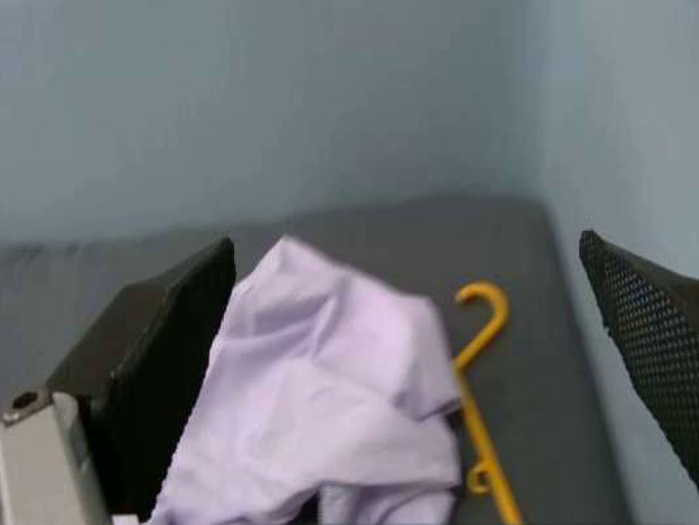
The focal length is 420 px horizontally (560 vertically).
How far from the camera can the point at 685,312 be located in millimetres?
81

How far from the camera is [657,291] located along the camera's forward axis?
8.7 centimetres

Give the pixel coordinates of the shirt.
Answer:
[318,395]

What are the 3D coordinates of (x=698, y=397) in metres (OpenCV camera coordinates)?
(0.068, 0.020, 0.078)

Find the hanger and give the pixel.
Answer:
[477,425]

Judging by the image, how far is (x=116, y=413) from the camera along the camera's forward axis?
76 millimetres

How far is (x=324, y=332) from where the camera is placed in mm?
389

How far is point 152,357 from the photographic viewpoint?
0.284 ft

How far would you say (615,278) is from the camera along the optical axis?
103 mm

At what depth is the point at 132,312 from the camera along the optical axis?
0.092 meters

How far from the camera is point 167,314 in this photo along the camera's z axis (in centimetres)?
9.2
